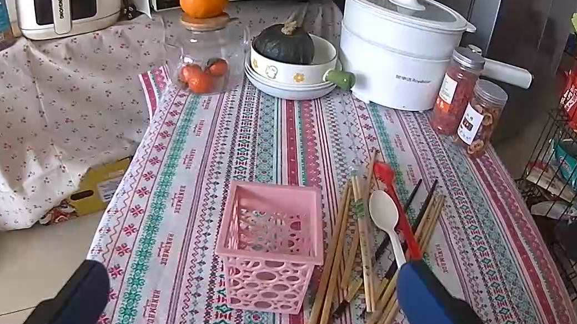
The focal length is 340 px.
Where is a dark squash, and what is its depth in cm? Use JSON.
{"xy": [286, 41], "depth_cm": 52.4}
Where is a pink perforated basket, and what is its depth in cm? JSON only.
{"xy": [271, 227], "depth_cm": 31.4}
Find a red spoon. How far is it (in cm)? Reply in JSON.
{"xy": [385, 174], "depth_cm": 44.0}
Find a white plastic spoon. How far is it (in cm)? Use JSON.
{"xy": [382, 206], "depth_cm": 38.5}
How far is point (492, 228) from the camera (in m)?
0.367
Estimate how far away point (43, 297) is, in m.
0.590
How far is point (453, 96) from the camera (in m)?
0.472
